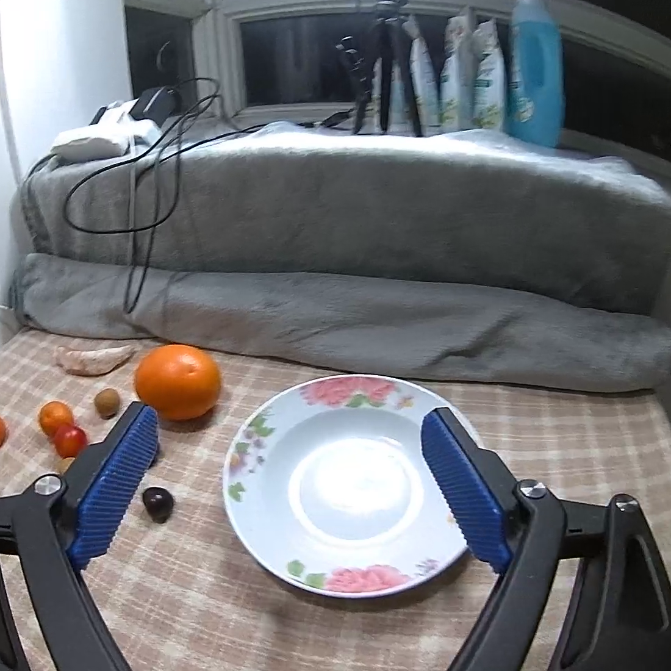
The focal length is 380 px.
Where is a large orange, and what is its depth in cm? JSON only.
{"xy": [176, 379], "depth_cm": 28.8}
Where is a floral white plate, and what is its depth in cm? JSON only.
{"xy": [335, 502], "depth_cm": 23.6}
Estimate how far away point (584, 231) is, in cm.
26.5
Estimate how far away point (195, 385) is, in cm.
29.1
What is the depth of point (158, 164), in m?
0.362
